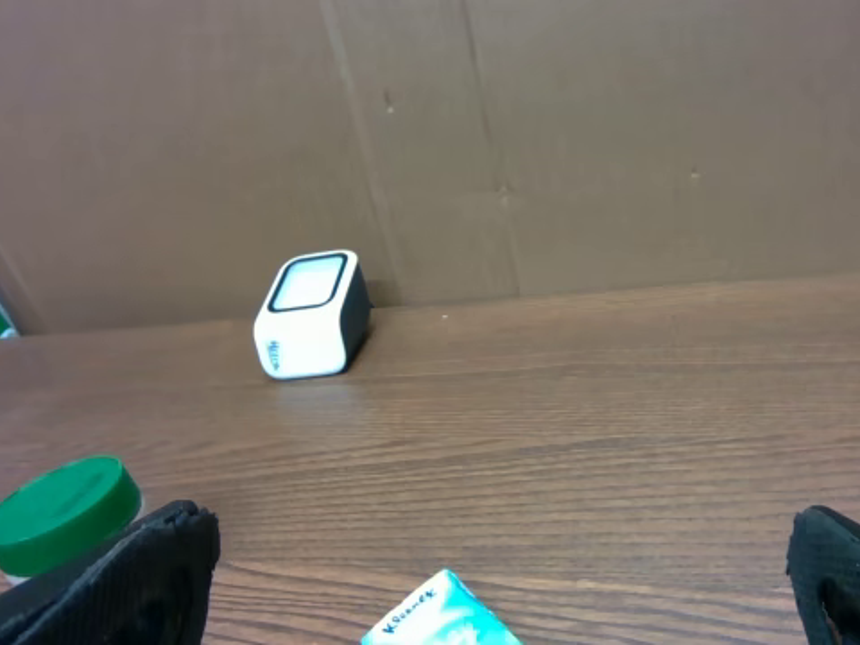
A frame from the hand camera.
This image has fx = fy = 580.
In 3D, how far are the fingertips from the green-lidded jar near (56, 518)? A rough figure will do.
12 inches

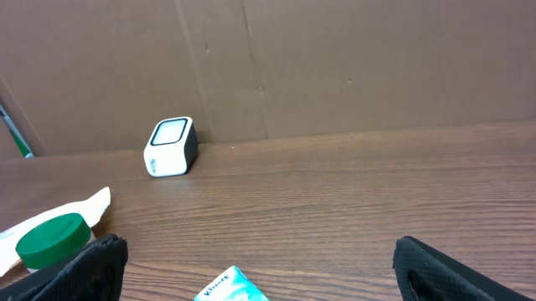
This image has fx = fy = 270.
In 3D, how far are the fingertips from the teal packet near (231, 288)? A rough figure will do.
8 inches

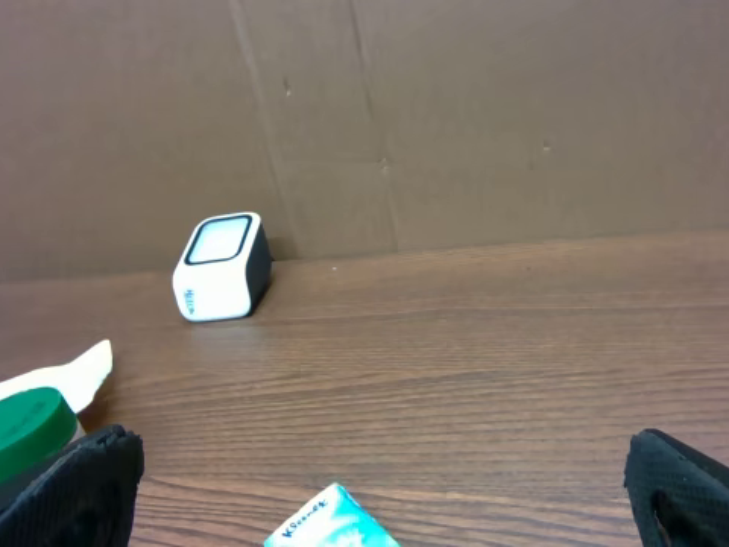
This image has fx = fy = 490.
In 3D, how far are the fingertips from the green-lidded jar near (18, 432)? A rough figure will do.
12 inches

